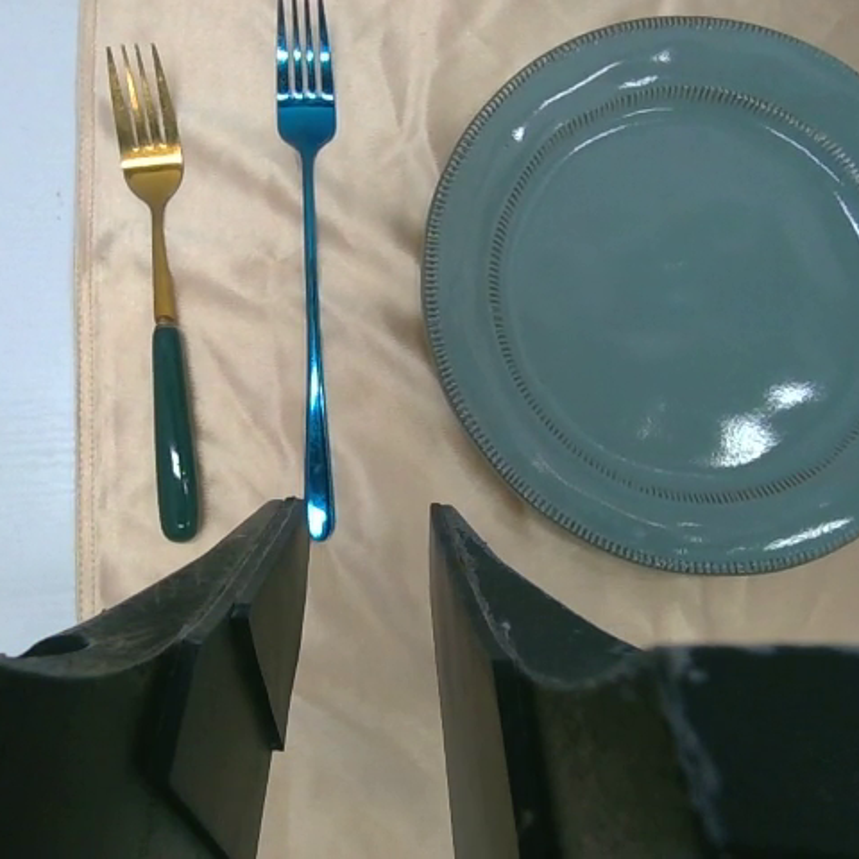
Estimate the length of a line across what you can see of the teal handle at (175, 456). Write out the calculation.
True size ≈ 8.2 cm
Edges: (167, 324), (181, 542)
Size in the image = √((181 − 167)² + (542 − 324)²) = 218 px
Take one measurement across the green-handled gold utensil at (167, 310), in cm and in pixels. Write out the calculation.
True size ≈ 19.0 cm
Edges: (137, 45), (193, 534)
Size in the image = √((193 − 137)² + (534 − 45)²) = 492 px
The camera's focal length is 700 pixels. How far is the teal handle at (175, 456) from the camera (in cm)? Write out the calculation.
Depth = focal length × true size / size in the image = 700 × 8.2 / 218 = 26.3 cm
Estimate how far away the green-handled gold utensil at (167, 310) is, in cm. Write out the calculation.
Depth = focal length × true size / size in the image = 700 × 19.0 / 492 = 27.0 cm
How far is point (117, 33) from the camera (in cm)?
28.2
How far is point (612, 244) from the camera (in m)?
0.28
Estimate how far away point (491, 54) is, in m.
0.29
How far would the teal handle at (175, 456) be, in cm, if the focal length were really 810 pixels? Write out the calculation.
Depth = focal length × true size / size in the image = 810 × 8.2 / 218 = 30.5 cm
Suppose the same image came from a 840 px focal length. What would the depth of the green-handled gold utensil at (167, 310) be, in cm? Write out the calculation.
Depth = focal length × true size / size in the image = 840 × 19.0 / 492 = 32.4 cm
